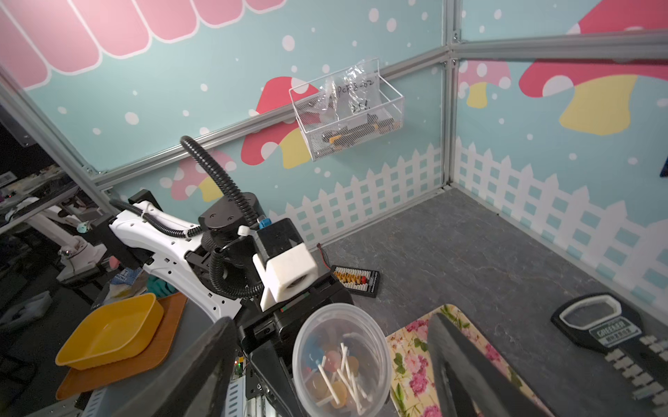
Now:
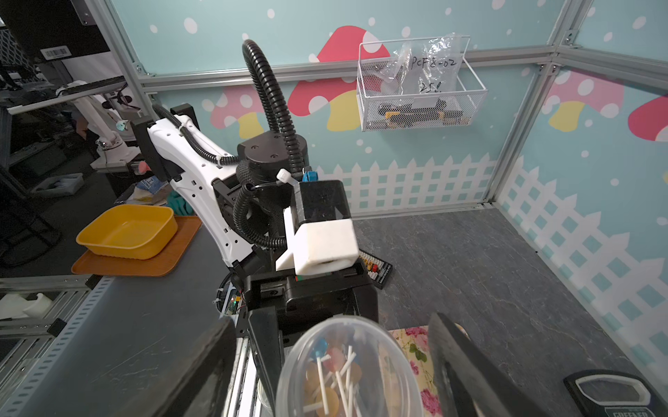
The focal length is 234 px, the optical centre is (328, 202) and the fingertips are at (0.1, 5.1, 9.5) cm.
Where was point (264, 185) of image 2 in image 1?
[230, 244]
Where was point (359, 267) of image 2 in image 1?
[330, 278]
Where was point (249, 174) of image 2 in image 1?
[214, 241]
